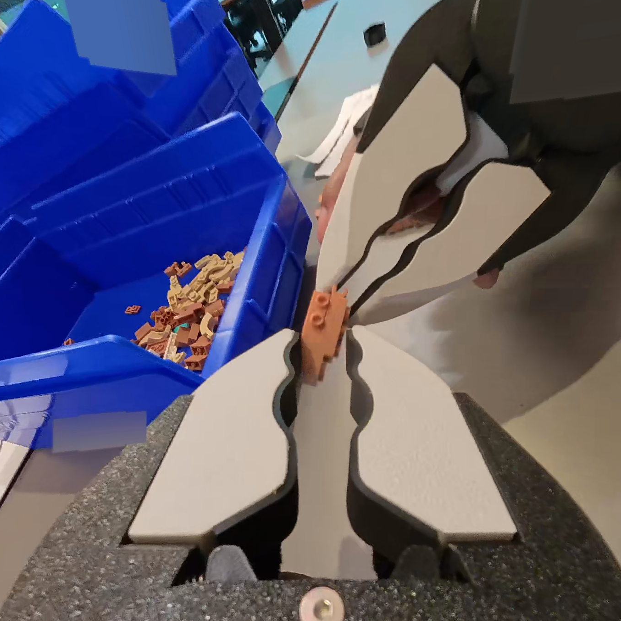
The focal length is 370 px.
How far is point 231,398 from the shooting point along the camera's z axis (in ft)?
0.301

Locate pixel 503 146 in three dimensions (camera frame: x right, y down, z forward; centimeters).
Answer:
(8.1, -6.5, 16.1)

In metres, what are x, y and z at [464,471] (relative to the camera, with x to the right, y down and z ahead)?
(0.031, 0.033, 0.068)

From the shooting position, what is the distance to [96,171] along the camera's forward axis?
36.6 cm

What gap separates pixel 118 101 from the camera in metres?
0.318

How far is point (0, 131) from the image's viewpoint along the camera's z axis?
0.357m

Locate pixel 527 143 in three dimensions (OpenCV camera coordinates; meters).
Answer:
(0.082, -0.060, 0.146)

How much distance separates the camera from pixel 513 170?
0.477ft

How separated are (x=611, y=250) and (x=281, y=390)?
246 mm

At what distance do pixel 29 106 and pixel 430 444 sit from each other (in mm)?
405

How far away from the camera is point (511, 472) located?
0.222 feet

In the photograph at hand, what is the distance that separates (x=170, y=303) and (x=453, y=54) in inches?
11.18

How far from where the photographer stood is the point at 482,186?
14.5 centimetres

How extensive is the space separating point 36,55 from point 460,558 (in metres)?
0.397

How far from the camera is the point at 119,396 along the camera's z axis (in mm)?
204

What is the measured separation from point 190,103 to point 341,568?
393 mm

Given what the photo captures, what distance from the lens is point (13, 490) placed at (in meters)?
0.326
